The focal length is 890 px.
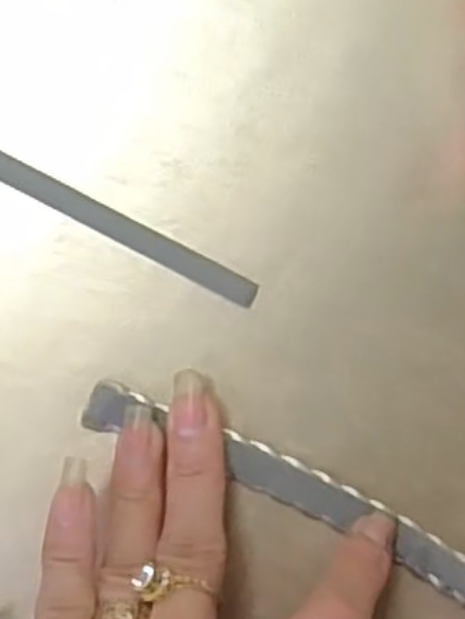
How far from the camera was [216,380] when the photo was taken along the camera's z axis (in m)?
0.26

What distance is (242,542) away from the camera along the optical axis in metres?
0.26

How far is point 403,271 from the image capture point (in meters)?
0.26

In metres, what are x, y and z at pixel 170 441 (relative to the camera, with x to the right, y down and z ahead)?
(-0.017, 0.037, 0.249)

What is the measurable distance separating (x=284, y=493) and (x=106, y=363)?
0.06 meters

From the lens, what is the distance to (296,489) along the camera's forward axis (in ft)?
0.83

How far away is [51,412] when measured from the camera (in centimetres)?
25.9

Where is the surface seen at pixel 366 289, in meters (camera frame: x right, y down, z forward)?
(0.039, -0.006, 0.257)

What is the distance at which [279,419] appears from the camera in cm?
25.7

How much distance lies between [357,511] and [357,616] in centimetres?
4.2

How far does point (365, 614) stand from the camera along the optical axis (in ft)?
0.72

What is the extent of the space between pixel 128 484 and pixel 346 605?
69 millimetres

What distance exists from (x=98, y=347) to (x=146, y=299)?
0.02 metres

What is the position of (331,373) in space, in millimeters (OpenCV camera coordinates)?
(29, 19, 257)

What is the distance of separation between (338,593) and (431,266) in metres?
0.10

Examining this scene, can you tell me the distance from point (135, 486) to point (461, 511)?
9.4cm

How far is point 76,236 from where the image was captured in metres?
0.26

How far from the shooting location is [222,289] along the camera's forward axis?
0.846 ft
